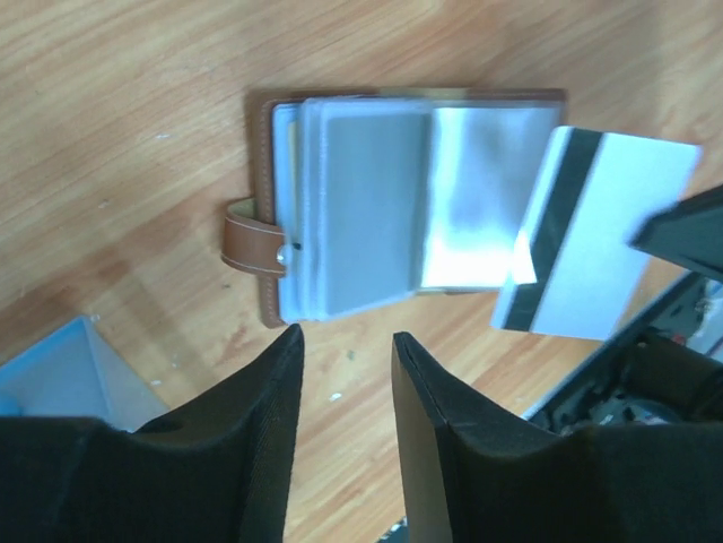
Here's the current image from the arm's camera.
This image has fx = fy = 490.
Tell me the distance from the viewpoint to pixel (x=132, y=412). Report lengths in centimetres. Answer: 16.3 cm
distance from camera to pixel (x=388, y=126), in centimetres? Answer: 20.5 cm
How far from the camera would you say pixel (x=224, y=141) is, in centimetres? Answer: 18.7 cm
